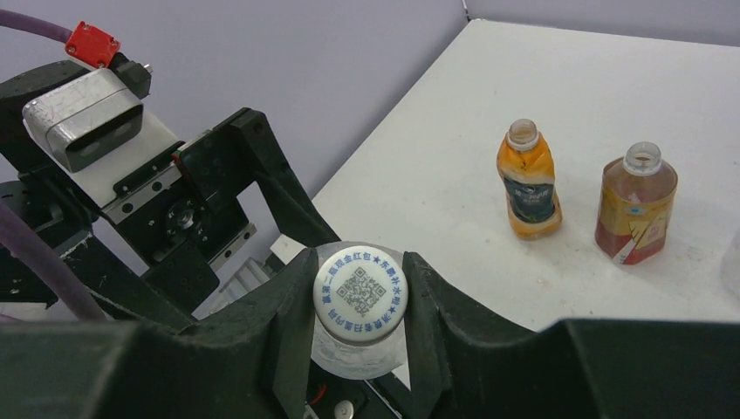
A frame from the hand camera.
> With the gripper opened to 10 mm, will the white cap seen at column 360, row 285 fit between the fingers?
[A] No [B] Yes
[A] No
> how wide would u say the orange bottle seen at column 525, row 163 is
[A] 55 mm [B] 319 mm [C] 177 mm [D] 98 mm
[A] 55 mm
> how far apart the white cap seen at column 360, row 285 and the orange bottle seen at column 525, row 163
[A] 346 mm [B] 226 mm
[A] 346 mm
